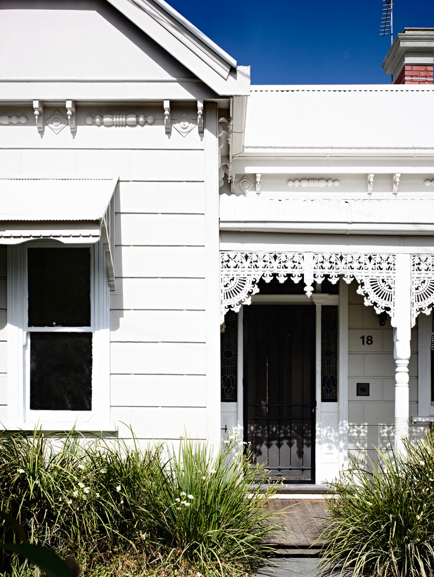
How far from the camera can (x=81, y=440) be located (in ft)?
14.4

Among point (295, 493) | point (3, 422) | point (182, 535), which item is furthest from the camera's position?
point (295, 493)

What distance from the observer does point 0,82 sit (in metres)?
4.38

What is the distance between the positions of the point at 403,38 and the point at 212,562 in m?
8.47

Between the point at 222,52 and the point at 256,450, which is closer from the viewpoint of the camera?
the point at 222,52

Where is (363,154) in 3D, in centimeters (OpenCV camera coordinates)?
(181, -165, 591)

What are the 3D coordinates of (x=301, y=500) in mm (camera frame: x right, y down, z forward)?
(1004, 2533, 5695)

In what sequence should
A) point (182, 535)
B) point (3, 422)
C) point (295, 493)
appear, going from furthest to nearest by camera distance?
1. point (295, 493)
2. point (3, 422)
3. point (182, 535)

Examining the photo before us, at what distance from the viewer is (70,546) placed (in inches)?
141

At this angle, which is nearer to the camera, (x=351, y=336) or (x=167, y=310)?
(x=167, y=310)

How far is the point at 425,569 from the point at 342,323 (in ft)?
9.76

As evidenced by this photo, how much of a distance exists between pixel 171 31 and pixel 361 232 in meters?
2.54

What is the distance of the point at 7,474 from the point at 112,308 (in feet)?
5.26

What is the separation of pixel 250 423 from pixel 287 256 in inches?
102

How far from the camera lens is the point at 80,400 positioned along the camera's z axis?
14.7ft

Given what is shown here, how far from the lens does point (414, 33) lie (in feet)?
26.6

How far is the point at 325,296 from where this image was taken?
6.08m

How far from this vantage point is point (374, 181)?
240 inches

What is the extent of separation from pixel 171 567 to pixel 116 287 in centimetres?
235

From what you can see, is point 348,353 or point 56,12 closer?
point 56,12

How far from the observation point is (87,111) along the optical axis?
14.8 ft

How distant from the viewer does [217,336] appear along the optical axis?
4438 millimetres

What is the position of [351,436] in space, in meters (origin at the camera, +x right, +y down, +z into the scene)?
(1.69, 1.87, 6.02)
